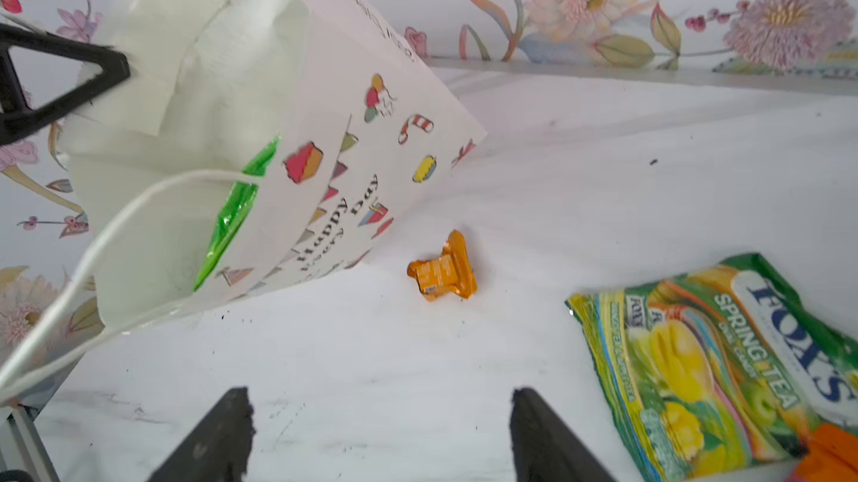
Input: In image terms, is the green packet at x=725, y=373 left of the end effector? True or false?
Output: false
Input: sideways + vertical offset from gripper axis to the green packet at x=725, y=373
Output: 241 mm right; 145 mm down
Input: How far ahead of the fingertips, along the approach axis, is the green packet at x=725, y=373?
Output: 134 mm
